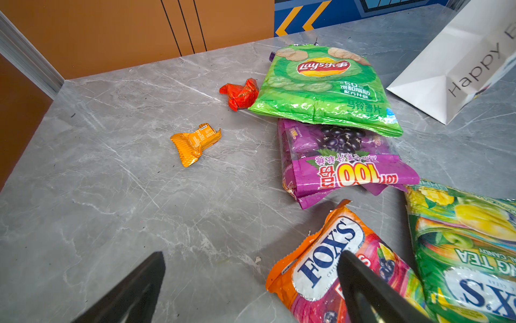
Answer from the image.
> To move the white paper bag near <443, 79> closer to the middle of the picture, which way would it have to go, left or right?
left
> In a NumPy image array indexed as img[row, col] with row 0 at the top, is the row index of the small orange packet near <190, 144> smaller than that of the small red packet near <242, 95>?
no
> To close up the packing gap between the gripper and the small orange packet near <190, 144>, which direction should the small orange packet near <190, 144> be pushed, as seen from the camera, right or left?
right
